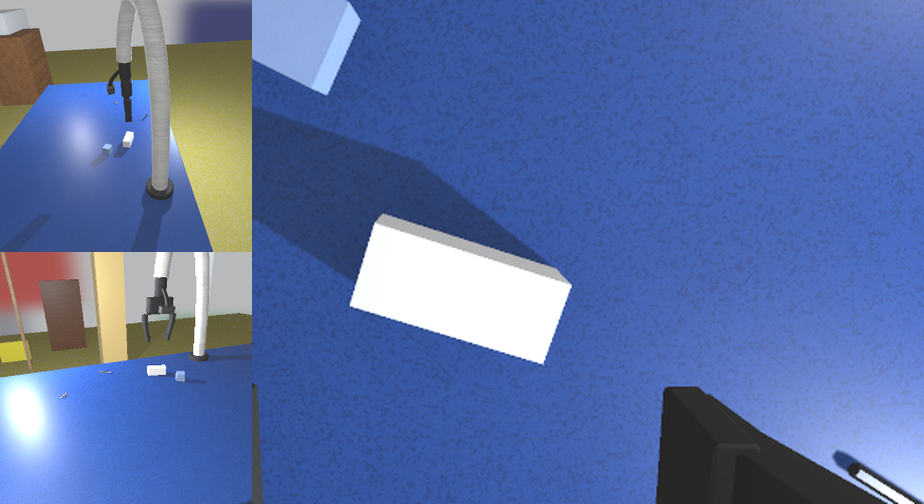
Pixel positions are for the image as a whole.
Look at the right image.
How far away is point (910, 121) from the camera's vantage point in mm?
273

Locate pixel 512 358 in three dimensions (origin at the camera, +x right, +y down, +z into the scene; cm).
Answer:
(-3.1, 4.3, 25.2)

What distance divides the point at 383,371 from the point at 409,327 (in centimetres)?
2.1

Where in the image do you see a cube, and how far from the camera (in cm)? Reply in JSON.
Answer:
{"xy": [294, 26], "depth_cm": 18.7}

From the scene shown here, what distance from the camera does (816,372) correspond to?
28.3 centimetres

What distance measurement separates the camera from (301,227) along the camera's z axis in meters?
0.225

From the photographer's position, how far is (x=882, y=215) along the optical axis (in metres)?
0.277

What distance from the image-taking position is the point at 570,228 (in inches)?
9.80

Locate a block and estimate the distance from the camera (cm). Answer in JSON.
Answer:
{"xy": [460, 289], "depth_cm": 21.2}

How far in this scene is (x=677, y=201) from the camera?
25.7cm

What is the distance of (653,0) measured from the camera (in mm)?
242

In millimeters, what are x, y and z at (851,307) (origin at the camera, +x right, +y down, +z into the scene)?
(103, 23, 281)

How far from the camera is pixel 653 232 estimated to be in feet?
0.843
